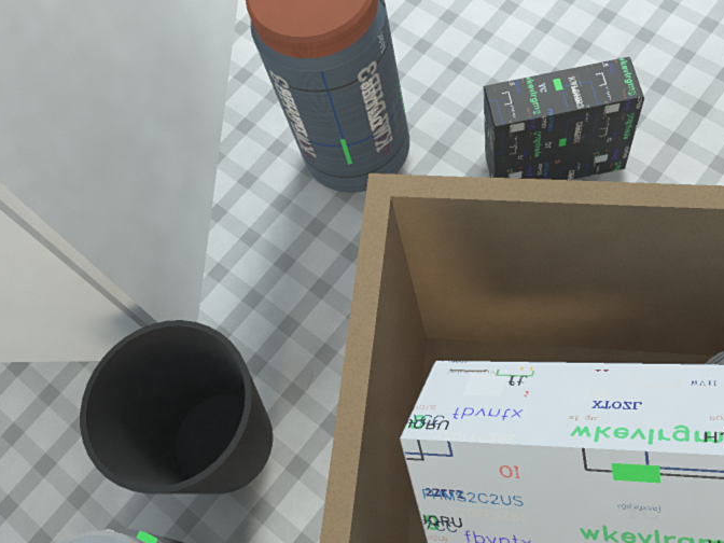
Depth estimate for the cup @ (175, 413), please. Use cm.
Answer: ~45.2 cm
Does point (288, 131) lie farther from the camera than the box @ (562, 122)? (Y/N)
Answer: Y
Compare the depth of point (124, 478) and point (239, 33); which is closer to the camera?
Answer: point (124, 478)
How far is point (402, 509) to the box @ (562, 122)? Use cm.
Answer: ~21.5 cm
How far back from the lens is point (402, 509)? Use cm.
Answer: ~39.1 cm
